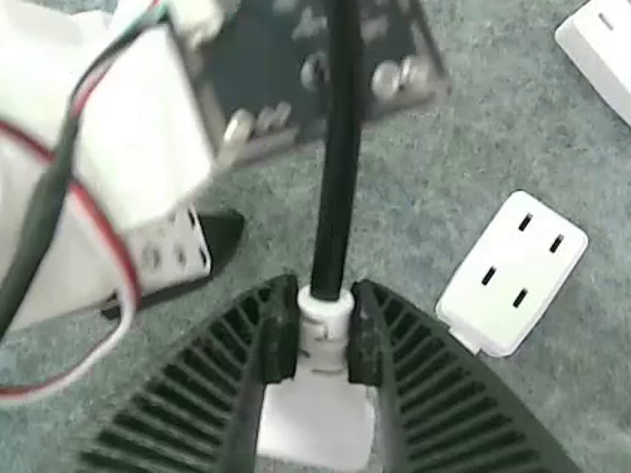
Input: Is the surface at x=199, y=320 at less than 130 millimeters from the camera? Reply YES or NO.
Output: NO
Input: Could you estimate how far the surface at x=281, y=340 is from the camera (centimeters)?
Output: 11.4
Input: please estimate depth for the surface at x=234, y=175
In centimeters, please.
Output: 24.2
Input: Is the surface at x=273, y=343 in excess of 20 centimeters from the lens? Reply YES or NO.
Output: NO
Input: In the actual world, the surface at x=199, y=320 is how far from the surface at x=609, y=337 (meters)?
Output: 0.141
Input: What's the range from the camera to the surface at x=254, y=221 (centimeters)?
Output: 23.9
